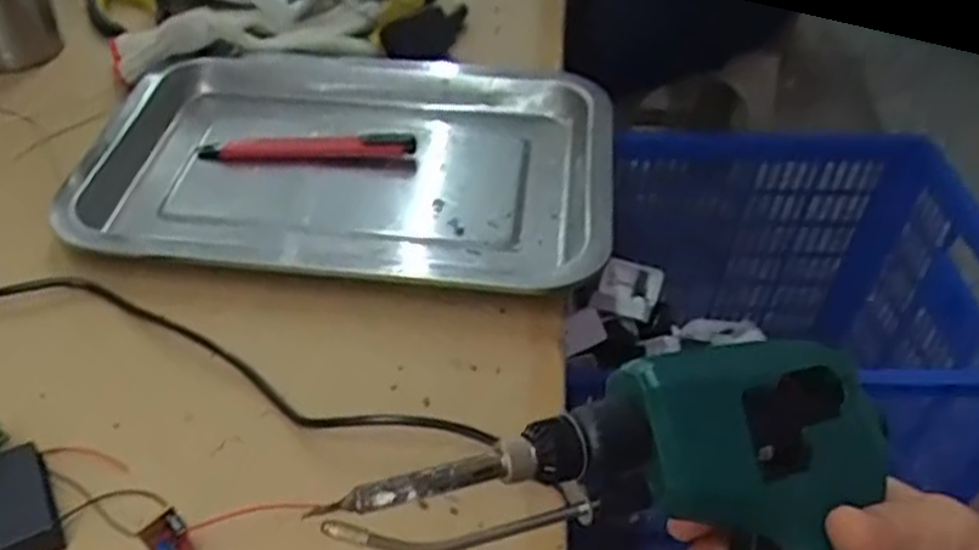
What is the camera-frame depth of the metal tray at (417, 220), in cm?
50.4
